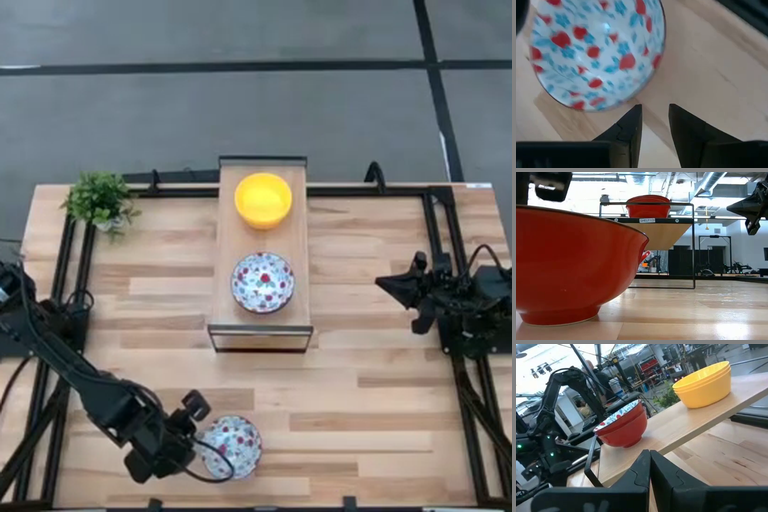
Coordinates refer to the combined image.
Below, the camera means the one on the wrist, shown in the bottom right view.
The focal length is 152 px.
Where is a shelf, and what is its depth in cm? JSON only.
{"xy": [708, 424], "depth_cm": 25.3}
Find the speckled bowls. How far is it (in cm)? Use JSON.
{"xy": [622, 428], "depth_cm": 26.7}
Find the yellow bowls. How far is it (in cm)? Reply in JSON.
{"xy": [704, 385], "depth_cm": 28.3}
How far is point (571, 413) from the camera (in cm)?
355.7
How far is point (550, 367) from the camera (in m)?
3.357
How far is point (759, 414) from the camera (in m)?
0.413
